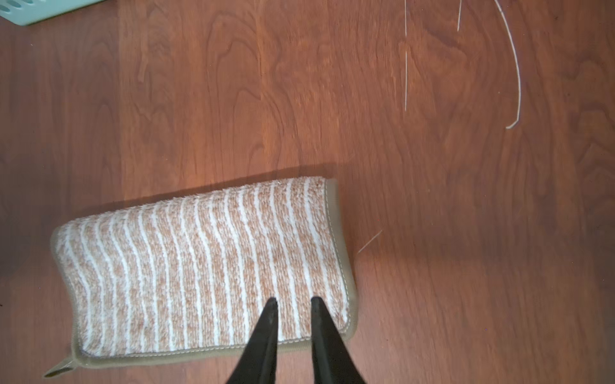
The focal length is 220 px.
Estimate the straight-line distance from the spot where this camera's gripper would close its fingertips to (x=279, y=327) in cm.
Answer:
8.9

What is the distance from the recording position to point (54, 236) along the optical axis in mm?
195

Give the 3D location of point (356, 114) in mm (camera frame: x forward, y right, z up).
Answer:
(180, 47, 59)

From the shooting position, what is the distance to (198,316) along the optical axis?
181 mm

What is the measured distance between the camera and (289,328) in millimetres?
168

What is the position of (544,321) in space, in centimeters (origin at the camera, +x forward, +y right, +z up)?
(14.8, 16.8, -8.4)

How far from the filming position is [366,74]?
18.1 cm

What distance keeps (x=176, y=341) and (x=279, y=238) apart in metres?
0.123

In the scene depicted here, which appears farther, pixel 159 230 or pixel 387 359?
pixel 159 230

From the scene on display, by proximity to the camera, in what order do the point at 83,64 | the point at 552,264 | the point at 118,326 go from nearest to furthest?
the point at 552,264
the point at 118,326
the point at 83,64

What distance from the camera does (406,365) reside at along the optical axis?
159 mm

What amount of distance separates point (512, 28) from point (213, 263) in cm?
29.5

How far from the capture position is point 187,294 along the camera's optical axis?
0.185 meters

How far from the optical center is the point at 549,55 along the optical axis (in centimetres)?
16.0

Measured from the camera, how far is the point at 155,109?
0.212 meters

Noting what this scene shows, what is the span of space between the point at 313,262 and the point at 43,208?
28.6 cm

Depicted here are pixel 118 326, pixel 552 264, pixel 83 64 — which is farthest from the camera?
pixel 83 64

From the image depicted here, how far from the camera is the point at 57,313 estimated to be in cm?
21.3

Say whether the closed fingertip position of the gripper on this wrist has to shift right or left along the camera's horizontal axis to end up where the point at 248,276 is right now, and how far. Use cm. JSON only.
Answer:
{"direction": "left", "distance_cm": 4.3}

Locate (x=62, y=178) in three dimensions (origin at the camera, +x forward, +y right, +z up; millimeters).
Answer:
(225, -248, 11)

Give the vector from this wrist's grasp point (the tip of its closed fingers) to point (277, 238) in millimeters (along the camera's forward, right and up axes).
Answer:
(77, -19, 14)

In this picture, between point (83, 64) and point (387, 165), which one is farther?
point (83, 64)

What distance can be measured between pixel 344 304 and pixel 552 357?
0.140 metres

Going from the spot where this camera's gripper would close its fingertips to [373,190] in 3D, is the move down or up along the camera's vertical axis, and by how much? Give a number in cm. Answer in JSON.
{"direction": "up", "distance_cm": 5.0}

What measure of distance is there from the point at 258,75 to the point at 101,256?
0.686 ft

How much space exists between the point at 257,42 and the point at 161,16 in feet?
0.365

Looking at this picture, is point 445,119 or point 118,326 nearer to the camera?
point 445,119
